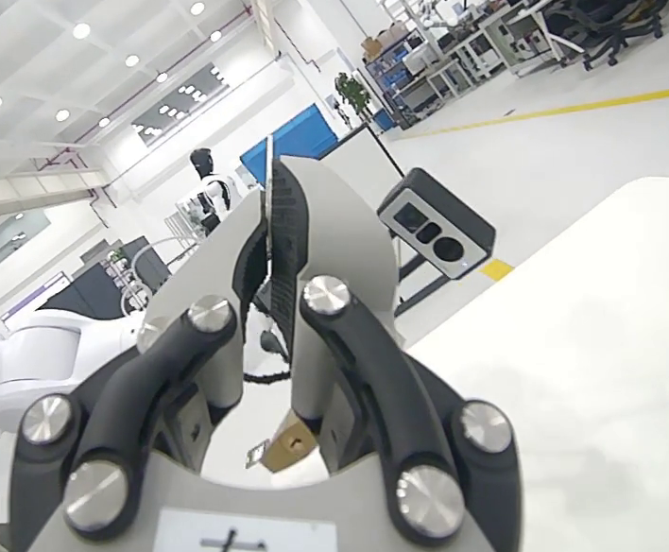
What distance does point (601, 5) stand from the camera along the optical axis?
348.4 cm

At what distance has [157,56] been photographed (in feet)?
17.78

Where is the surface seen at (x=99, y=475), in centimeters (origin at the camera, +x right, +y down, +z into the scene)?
(-3.2, 2.8, 6.3)

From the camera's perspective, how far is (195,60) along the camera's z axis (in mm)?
5880

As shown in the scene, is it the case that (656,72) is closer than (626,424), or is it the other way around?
(626,424)

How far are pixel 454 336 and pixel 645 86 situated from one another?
312.1 centimetres

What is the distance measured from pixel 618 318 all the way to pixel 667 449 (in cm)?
14.5

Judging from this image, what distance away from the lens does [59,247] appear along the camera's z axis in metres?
5.50

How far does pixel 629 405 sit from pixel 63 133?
6.73 meters

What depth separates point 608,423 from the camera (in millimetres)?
379

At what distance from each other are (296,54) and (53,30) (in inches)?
130.72

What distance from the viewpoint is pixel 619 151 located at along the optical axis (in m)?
2.44

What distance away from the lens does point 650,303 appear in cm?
44.1

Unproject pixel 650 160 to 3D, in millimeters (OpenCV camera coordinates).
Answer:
(1432, -530, 2182)

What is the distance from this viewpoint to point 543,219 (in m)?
2.39

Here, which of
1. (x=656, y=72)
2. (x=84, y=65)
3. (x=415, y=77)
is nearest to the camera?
(x=656, y=72)

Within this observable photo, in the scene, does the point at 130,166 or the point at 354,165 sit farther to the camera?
the point at 130,166

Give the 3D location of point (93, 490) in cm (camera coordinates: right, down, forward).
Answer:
(-3.2, 3.0, 6.2)

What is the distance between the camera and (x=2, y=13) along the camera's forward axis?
10.155 feet

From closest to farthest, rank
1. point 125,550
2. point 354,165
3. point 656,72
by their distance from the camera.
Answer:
point 125,550, point 354,165, point 656,72

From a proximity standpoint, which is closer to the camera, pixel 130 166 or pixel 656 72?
pixel 656 72

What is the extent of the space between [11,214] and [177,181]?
2240 mm

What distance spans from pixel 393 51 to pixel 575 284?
215.08 inches
